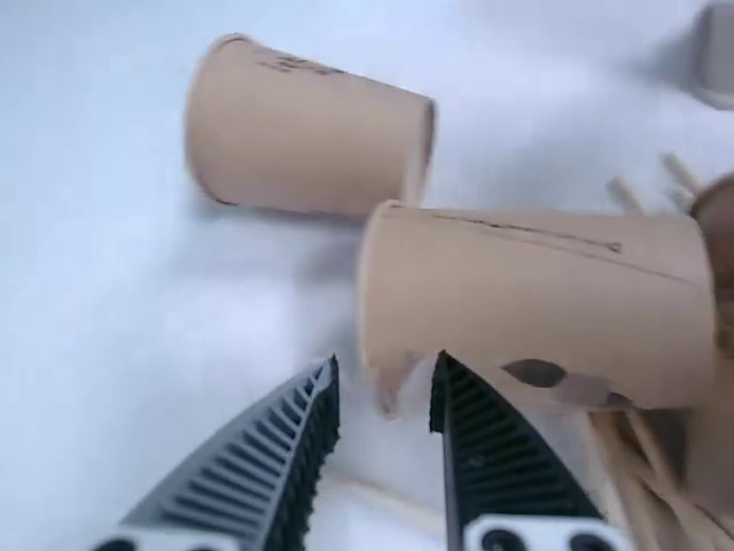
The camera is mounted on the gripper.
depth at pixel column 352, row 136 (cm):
18
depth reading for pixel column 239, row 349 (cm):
21
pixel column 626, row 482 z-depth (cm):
16
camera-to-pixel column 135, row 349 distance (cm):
22
